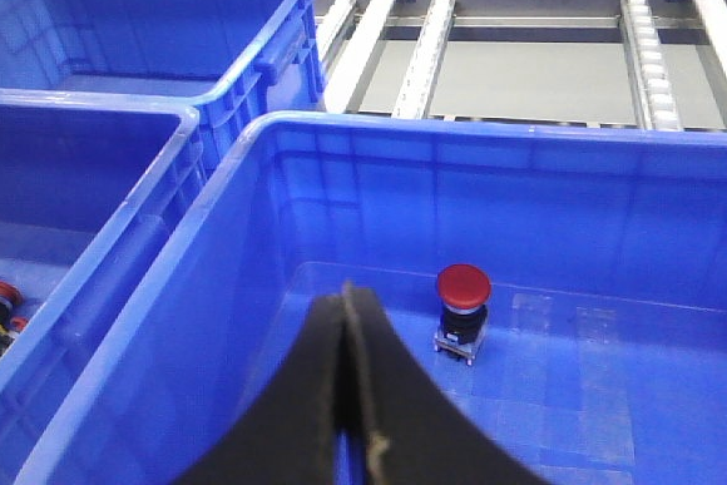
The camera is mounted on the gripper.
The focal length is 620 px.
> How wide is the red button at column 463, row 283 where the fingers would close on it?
approx. 37 millimetres
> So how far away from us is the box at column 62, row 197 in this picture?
approx. 618 millimetres
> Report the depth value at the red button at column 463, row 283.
approx. 446 millimetres
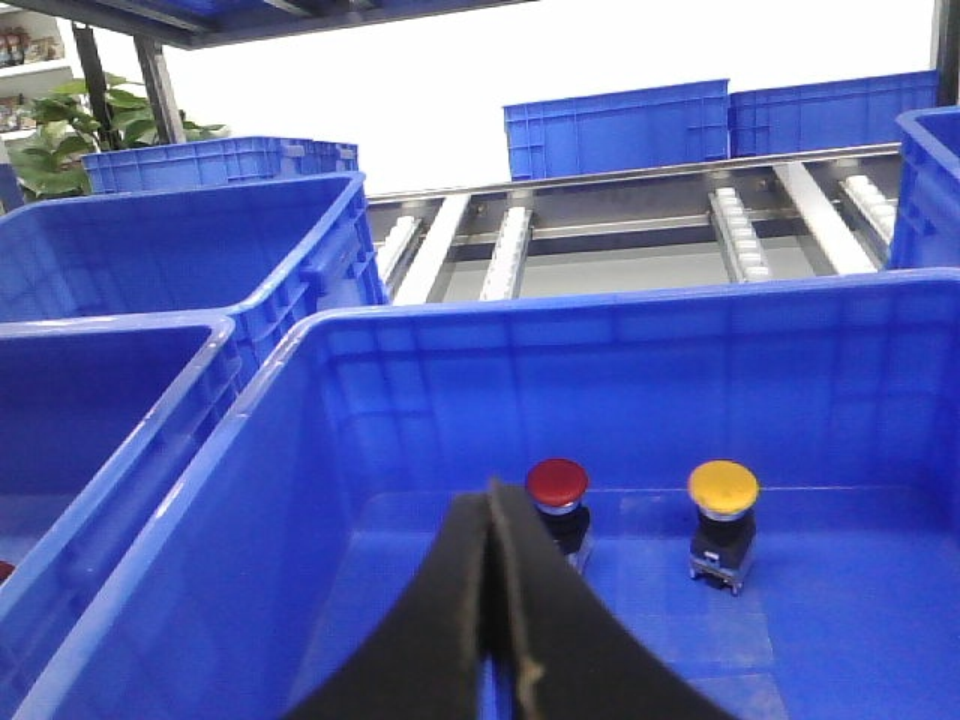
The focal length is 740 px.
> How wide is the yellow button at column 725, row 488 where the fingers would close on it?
approx. 38 millimetres
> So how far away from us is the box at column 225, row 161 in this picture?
approx. 1592 millimetres
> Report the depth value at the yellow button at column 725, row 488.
approx. 431 millimetres
